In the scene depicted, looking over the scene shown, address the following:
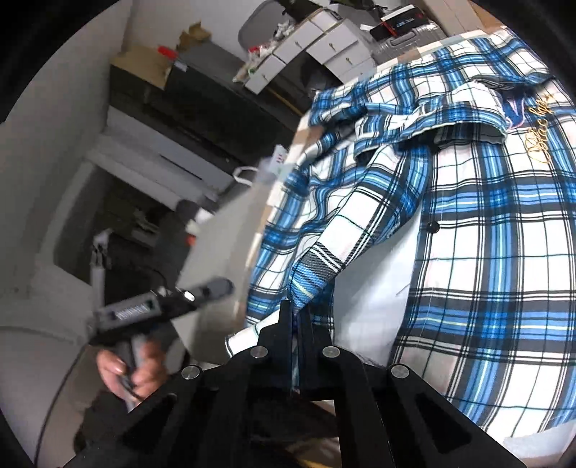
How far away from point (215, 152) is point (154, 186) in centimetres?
90.1

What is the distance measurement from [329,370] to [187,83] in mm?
2123

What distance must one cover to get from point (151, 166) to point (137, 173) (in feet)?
0.648

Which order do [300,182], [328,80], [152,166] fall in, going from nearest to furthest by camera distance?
[300,182], [328,80], [152,166]

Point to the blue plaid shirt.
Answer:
(468,223)

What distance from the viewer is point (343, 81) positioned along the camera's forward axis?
3.859 ft

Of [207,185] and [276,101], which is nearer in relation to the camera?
[276,101]

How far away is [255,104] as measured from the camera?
1509 mm

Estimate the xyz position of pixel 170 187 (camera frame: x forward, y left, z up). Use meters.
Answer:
(2.387, 1.547, 0.767)

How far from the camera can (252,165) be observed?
92.95 inches

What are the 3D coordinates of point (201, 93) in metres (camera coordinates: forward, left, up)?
(1.436, 0.792, 1.332)

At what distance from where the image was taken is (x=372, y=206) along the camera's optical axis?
0.479 feet

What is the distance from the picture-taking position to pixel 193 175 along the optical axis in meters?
2.513

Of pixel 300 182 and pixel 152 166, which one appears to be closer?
pixel 300 182

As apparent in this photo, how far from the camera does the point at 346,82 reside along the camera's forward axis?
3.844ft

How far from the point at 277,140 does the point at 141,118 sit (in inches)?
65.17

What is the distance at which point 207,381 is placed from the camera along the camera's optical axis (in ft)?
0.210

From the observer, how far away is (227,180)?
8.670 ft
